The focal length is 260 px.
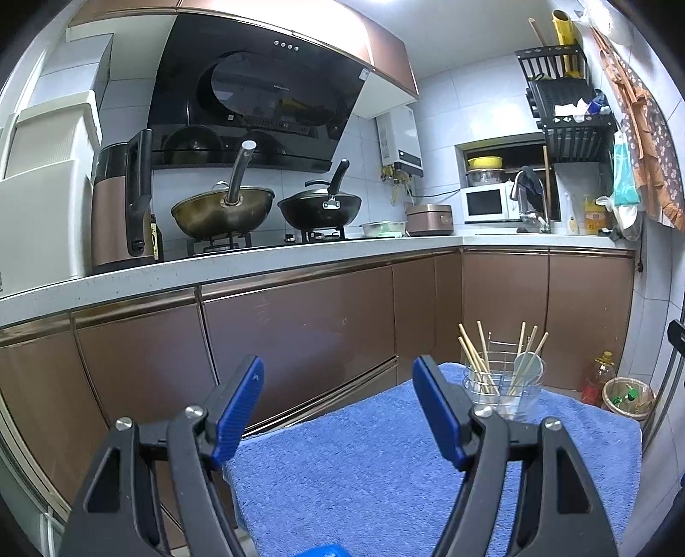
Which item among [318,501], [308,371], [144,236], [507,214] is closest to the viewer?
[318,501]

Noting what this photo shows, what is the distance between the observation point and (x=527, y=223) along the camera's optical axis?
1.25m

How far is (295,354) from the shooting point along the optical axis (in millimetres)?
572

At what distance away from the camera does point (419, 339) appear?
3.085 feet

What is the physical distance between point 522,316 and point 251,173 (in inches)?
54.12

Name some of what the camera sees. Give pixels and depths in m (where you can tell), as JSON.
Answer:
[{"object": "pale spoon", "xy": [529, 364], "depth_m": 0.322}, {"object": "blue towel", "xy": [364, 463], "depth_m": 0.350}, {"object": "clear holder", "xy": [505, 392]}]

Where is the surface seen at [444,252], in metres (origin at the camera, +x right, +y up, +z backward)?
(0.445, 0.152, -1.038)

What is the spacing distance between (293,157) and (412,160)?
2.962ft

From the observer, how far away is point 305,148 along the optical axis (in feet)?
3.52

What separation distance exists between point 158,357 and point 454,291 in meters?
1.14

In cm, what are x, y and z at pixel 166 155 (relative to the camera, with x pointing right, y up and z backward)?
(-64.8, 49.9, -73.8)

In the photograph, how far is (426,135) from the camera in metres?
1.66

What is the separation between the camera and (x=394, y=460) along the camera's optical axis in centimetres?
34.7

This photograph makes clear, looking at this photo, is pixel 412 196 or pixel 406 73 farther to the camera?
pixel 412 196

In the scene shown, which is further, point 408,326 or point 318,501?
point 408,326

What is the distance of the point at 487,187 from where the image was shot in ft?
4.65

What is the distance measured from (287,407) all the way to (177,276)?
1.244 feet

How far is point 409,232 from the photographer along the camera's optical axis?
5.473 feet
